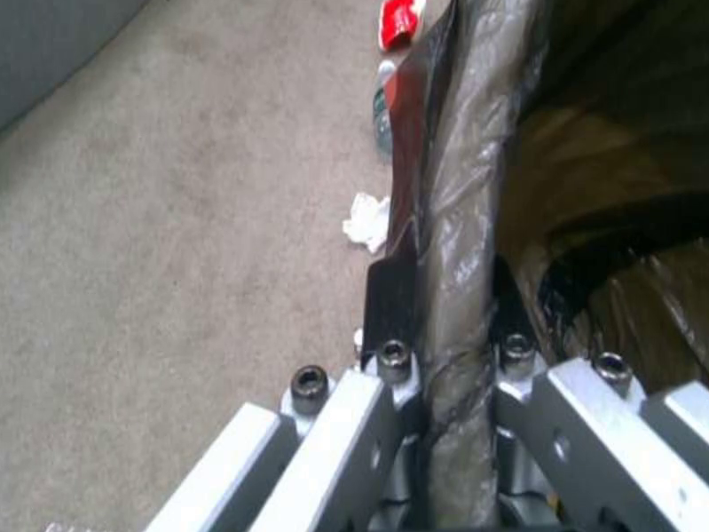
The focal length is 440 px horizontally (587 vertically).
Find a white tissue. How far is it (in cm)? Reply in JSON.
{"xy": [367, 218], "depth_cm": 62.8}
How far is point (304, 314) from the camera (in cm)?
52.7
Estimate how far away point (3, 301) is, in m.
0.489
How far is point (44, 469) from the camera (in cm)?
40.3
